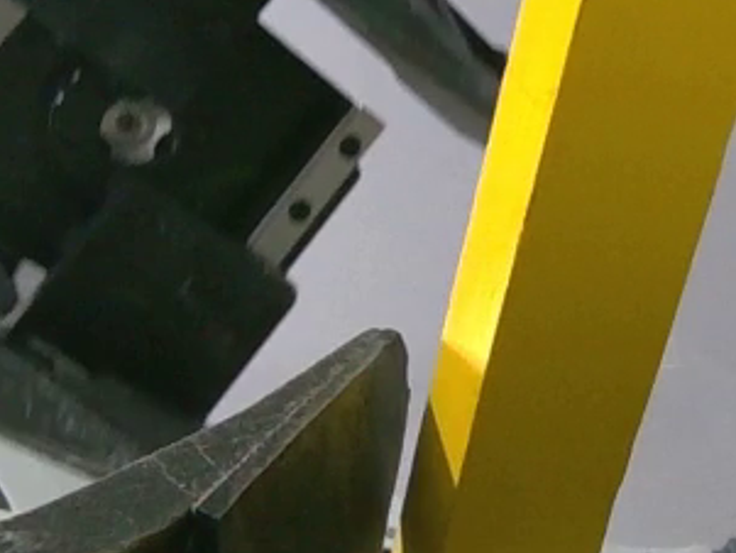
the surface at (228, 263) distance from lens - 25.5 centimeters
camera-to-surface at (299, 463) distance - 10.2 centimeters
the surface at (688, 400) depth (from camera) - 81.4 centimeters
closer one (the surface at (710, 255), the surface at (108, 23)) - the surface at (108, 23)
